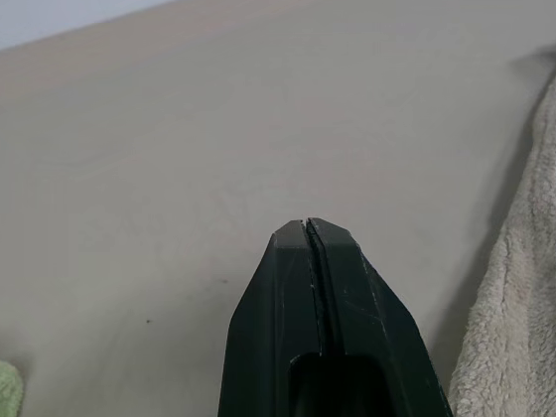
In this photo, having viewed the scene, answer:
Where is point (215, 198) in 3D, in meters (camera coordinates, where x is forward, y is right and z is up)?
(0.252, -0.040, 0.007)

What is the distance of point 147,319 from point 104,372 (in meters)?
0.030

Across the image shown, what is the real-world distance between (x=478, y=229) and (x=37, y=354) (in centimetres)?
22.8

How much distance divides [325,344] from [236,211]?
0.182m

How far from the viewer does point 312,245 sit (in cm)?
8.2

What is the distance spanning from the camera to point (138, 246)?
0.749 ft

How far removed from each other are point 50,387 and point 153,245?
85mm

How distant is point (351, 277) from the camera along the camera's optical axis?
0.071 metres

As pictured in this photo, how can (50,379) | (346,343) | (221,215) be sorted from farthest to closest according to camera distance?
(221,215) → (50,379) → (346,343)

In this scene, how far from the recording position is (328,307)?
0.218 feet

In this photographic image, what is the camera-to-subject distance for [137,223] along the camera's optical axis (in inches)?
9.53

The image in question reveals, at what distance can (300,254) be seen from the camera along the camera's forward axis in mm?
76

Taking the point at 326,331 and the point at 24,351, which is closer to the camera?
the point at 326,331

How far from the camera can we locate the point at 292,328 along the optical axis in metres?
0.062

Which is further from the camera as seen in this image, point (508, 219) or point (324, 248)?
point (508, 219)

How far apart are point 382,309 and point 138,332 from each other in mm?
155

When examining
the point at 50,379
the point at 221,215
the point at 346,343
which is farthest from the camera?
the point at 221,215

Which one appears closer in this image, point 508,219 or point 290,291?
point 290,291

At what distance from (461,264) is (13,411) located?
8.26 inches

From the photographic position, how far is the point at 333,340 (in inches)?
2.45

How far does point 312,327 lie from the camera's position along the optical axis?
6.3 centimetres

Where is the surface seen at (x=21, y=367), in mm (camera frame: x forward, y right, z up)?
(182, -121, -76)

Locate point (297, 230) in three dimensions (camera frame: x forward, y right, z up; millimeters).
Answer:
(89, 4, -5)
